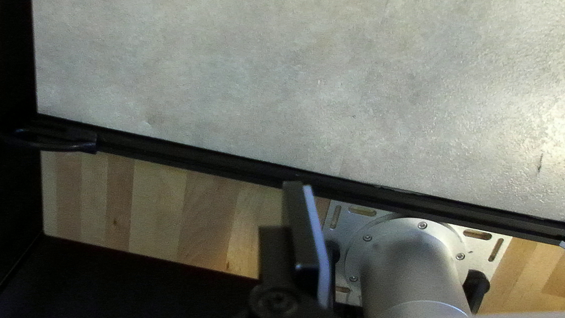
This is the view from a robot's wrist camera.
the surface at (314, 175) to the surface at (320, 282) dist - 0.41 m.
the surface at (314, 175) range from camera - 0.53 m.
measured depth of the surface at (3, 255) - 0.84 m.
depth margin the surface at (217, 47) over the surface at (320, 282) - 0.36 m.
